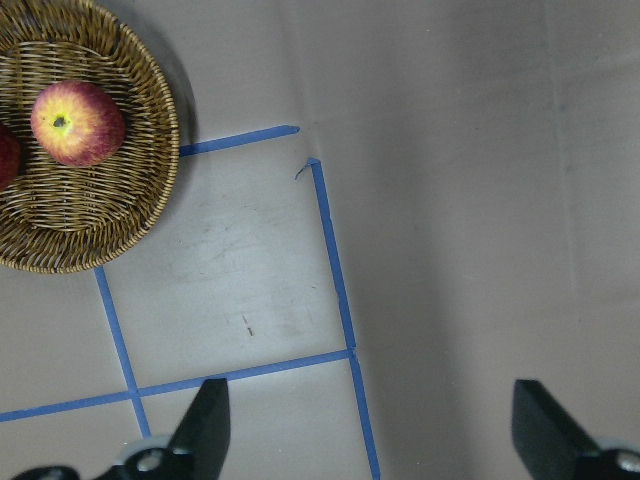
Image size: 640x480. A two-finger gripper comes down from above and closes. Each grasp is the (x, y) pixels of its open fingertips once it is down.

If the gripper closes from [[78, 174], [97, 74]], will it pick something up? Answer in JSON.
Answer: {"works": true}

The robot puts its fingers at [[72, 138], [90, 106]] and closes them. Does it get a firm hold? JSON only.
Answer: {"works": false, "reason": "too_narrow"}

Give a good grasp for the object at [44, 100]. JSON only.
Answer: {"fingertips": [[78, 70], [86, 176]]}

